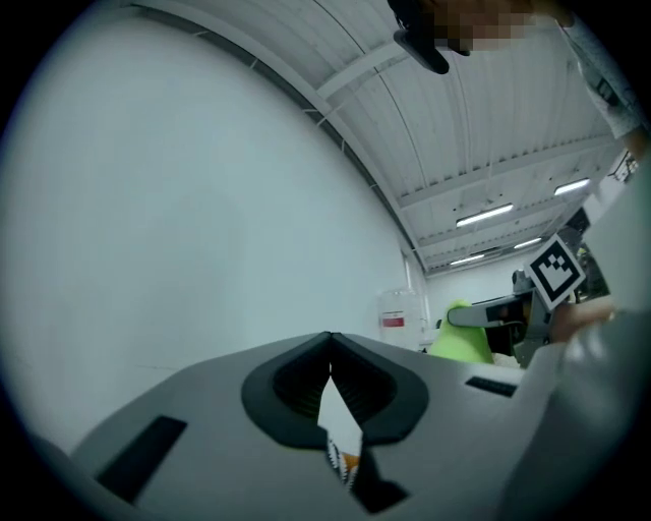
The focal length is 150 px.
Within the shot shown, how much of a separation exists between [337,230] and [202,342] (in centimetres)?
81.3

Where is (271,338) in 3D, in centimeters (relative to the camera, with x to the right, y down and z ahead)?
(-17.8, 24.3, 43.2)

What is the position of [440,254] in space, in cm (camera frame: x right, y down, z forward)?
(368.9, -18.1, 437.0)

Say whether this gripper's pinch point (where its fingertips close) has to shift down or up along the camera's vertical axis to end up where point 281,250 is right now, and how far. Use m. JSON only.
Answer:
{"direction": "up", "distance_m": 0.089}

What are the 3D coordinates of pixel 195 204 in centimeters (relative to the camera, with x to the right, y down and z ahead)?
(-37.1, -15.8, 33.7)

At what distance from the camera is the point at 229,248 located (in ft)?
1.31

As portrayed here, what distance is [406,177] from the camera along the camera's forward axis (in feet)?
6.04

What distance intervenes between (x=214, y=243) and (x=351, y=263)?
741mm

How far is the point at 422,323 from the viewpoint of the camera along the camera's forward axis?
2.02 meters

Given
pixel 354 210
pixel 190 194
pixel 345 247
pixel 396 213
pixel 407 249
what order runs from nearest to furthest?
pixel 190 194, pixel 345 247, pixel 354 210, pixel 396 213, pixel 407 249

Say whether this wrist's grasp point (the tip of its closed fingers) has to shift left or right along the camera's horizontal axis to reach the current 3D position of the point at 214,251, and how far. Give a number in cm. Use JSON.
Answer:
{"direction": "left", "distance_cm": 31.9}

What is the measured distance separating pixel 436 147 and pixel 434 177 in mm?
519

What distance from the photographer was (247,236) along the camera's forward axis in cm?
45.6

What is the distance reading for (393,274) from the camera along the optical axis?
1654 mm

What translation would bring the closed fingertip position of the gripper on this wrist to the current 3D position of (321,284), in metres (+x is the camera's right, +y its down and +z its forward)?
(-0.036, 0.055, 0.573)

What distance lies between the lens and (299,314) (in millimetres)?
544

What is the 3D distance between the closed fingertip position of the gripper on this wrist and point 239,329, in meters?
0.38

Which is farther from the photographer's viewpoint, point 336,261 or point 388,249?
point 388,249

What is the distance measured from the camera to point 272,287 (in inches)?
19.09

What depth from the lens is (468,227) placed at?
283.8 centimetres

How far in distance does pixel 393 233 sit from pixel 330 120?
1.71 m

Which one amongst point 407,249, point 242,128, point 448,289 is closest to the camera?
point 242,128

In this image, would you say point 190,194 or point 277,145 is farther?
point 277,145

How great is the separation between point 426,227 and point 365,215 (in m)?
2.43

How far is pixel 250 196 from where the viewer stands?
0.49 meters

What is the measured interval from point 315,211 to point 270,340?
632 mm

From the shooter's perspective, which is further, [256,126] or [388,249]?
[388,249]
